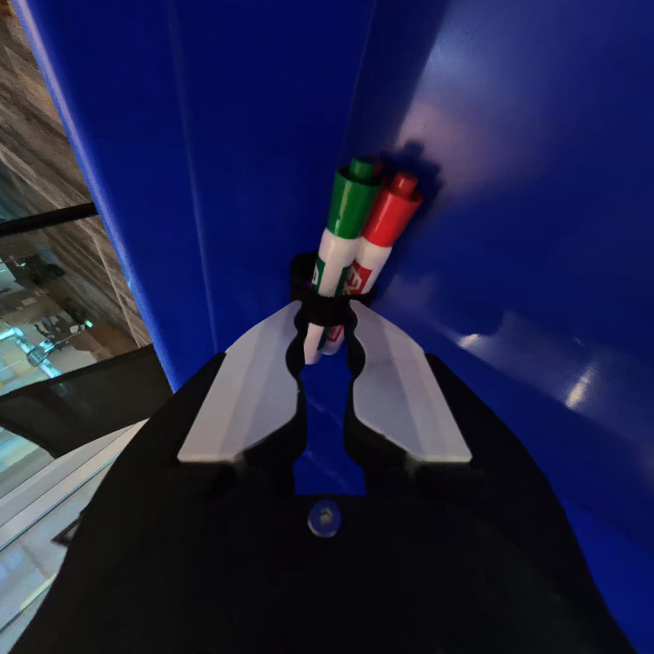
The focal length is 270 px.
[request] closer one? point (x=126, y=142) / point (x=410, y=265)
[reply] point (x=126, y=142)
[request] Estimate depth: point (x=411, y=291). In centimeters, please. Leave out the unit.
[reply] 14.8
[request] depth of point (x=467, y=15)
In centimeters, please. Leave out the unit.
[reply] 8.6
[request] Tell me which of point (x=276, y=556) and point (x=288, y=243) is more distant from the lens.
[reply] point (x=288, y=243)
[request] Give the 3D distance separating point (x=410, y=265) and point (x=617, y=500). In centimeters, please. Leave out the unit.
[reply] 16.9
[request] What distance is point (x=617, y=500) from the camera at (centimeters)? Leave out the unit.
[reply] 14.7
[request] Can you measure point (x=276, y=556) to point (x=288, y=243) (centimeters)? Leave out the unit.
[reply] 12.1
